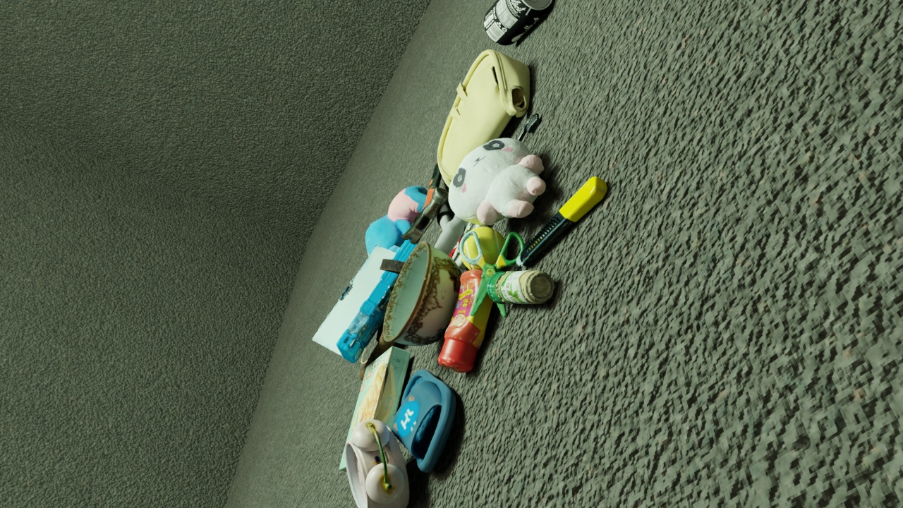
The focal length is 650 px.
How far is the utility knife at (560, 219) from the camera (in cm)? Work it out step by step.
Edges: (519, 265), (604, 180)
Actual size parallel to the image plane ≈ 14.1 cm
Apparent size = √((604 − 519)² + (265 − 180)²) = 120 px
Depth = focal length × actual size ÷ apparent size = 650 × 14.1 ÷ 120 = 76.4 cm
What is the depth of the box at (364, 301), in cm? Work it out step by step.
Edges: (406, 240), (334, 353)
Actual size parallel to the image plane ≈ 25.7 cm
Apparent size = √((406 − 334)² + (353 − 240)²) = 134 px
Depth = focal length × actual size ÷ apparent size = 650 × 25.7 ÷ 134 = 124.7 cm
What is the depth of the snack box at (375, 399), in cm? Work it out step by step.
Edges: (409, 352), (347, 440)
Actual size parallel to the image plane ≈ 18.4 cm
Apparent size = √((409 − 347)² + (440 − 352)²) = 108 px
Depth = focal length × actual size ÷ apparent size = 650 × 18.4 ÷ 108 = 110.7 cm
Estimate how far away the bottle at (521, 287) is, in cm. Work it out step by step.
Edges: (487, 287), (554, 287)
Actual size parallel to the image plane ≈ 7.9 cm
Apparent size = 554 − 487 = 67 px
Depth = focal length × actual size ÷ apparent size = 650 × 7.9 ÷ 67 = 76.6 cm
